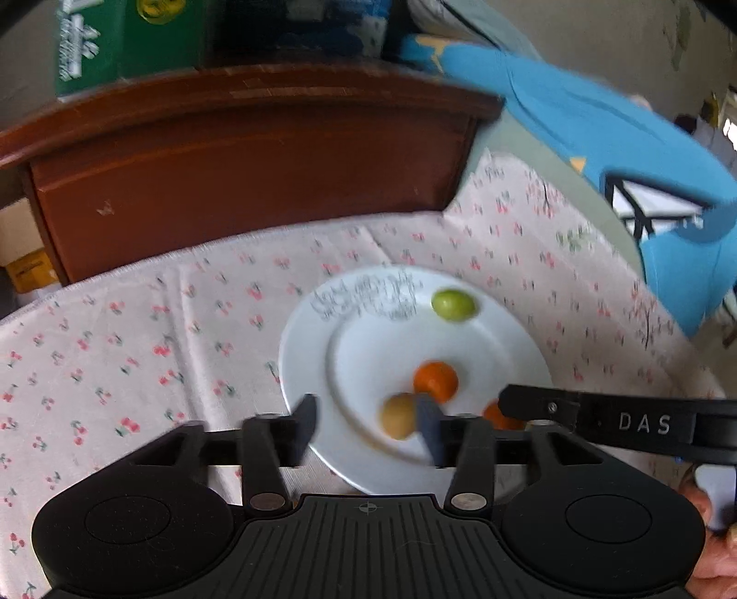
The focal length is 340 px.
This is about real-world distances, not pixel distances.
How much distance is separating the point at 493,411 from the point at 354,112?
0.867 feet

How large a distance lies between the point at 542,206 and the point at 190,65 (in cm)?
33.7

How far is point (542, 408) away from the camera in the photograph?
15.1 centimetres

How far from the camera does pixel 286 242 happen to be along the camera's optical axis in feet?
1.045

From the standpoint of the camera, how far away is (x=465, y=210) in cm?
38.6

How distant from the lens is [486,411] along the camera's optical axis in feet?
0.676

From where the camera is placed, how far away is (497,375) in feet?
0.831

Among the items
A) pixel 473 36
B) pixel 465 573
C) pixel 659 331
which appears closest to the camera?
pixel 465 573

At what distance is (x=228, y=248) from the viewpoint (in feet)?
0.972

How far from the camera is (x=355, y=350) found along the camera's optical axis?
246 millimetres

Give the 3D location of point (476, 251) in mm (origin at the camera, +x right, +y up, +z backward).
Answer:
(121, 76, -371)

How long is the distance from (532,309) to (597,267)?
8.2 centimetres

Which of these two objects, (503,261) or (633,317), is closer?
(633,317)

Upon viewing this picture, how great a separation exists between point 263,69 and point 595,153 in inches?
11.49

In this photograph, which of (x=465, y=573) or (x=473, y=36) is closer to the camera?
(x=465, y=573)

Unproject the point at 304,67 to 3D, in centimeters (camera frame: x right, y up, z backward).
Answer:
(-4.8, 18.7, -20.4)

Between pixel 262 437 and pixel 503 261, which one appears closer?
pixel 262 437

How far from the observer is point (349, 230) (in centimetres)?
34.7

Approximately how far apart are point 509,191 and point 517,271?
0.088 m

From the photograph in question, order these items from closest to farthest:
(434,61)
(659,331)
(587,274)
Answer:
(659,331) < (587,274) < (434,61)

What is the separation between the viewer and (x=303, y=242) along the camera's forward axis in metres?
0.324

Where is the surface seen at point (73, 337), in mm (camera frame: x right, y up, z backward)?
(-241, -16, -203)

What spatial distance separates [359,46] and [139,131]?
34.6 cm
